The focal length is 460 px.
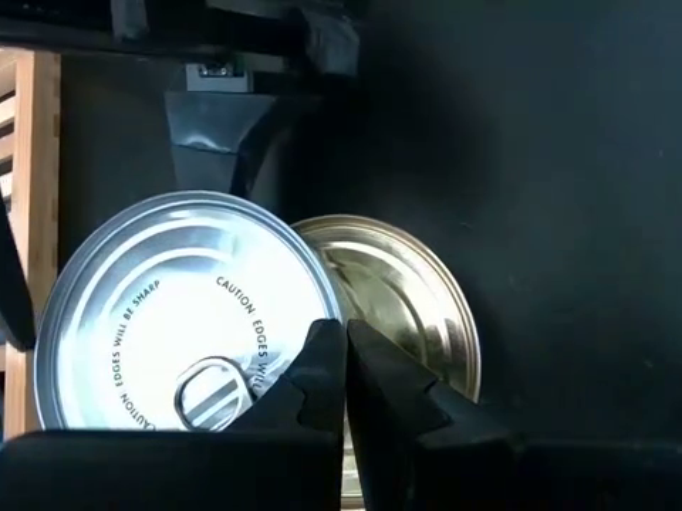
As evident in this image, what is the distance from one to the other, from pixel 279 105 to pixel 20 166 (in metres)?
0.188

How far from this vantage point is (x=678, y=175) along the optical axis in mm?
148

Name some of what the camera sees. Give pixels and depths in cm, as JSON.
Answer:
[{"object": "silvery lid", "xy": [181, 327], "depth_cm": 11.6}]

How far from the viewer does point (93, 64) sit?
0.855 ft

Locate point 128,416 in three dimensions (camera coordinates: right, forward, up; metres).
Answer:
(-0.055, 0.114, -0.042)

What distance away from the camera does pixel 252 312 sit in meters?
0.112

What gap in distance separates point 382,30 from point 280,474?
0.192 m

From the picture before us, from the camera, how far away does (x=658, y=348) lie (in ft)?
0.470

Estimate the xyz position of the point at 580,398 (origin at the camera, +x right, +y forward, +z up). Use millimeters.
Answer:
(74, 148, -45)

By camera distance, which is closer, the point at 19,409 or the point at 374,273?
the point at 374,273

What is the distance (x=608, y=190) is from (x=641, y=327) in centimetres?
4.4

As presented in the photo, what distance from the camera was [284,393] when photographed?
68 mm

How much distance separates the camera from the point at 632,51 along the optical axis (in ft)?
0.518

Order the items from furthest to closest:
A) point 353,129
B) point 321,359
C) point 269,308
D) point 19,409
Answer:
point 19,409
point 353,129
point 269,308
point 321,359

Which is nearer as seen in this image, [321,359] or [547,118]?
[321,359]

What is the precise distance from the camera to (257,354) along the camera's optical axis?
110mm

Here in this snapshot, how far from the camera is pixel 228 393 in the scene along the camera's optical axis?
0.357ft

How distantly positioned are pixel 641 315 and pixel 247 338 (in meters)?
0.119
